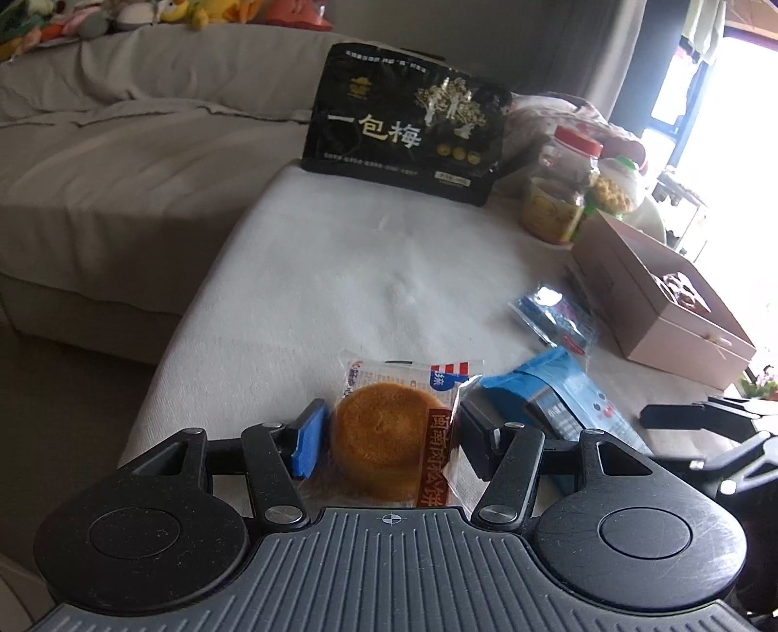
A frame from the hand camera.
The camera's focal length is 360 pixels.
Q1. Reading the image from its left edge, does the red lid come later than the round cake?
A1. yes

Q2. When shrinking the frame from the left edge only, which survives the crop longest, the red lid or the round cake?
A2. the red lid

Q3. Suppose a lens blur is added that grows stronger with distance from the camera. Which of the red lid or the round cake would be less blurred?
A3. the round cake

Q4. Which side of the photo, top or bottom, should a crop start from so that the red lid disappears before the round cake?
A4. top

